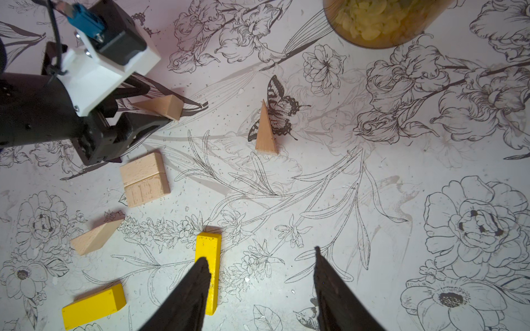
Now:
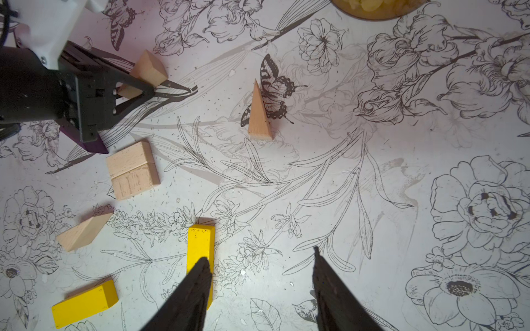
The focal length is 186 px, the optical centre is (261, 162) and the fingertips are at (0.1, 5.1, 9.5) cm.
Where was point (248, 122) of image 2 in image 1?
[256, 138]
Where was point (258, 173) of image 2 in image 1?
[263, 186]
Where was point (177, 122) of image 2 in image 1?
[188, 135]
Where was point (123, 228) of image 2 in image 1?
[133, 234]
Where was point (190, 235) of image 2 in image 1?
[197, 243]
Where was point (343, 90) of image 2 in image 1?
[344, 110]
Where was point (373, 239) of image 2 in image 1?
[371, 251]
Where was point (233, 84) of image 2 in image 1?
[242, 101]
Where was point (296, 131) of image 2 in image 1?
[299, 148]
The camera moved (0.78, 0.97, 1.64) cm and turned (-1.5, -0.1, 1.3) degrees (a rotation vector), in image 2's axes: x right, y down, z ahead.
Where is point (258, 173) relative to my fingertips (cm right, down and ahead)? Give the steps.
Same point in image 1: (263, 186)
Lens distortion: small
Corrected for the turn = (263, 186) rotated by (1.5, 0.1, -1.3) degrees = (264, 181)
Parallax in y = 181 − 173 = 8 px, too small to triangulate
Depth ≈ 23.5 cm
Right of the camera = (x − centre x) × depth ÷ focal length = (258 − 261) × 23.5 ÷ 186 = -0.4 cm
Down from the camera = (y − centre y) × depth ÷ focal length = (173 − 162) × 23.5 ÷ 186 = 1.4 cm
Offset = (right, down, depth) − fingertips = (-0.4, 1.4, 23.5) − (0.1, 5.1, 9.5) = (-0.5, -3.7, 14.0) cm
Would the fingertips close on that exact spot? no
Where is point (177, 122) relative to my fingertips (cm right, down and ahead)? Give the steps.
Same point in image 1: (188, 135)
Lens distortion: small
Corrected for the turn = (188, 135) rotated by (1.5, 0.1, -1.3) degrees = (187, 132)
Parallax in x = 187 − 177 = 10 px
Pixels from centre = 187 − 261 = -74 px
Depth = (focal length × move right − pixels from centre × move ahead) ÷ parallax = (186 × 0.78 − (-74) × 1.64) ÷ 10 = (145.08 − (-121.36)) ÷ 10 = 266.44 ÷ 10 = 26.6 cm
Right of the camera ≈ -11.9 cm
Down from the camera ≈ -5.2 cm
Offset = (right, down, depth) − fingertips = (-11.9, -5.2, 26.6) − (0.1, 5.1, 9.5) = (-12.0, -10.3, 17.1) cm
Would the fingertips close on that exact spot? no
